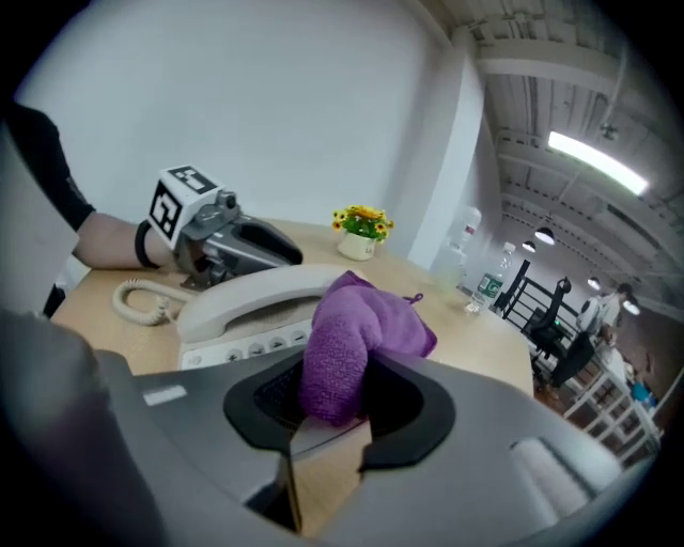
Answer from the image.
hey which is further back, the handset near (257, 295) or the cloth near (350, 345) the handset
What's the z-distance of the spot at (410, 133) from the camera? 90.3 centimeters
Could you estimate how far the spot at (311, 169) is from the camera? 72.8 centimeters
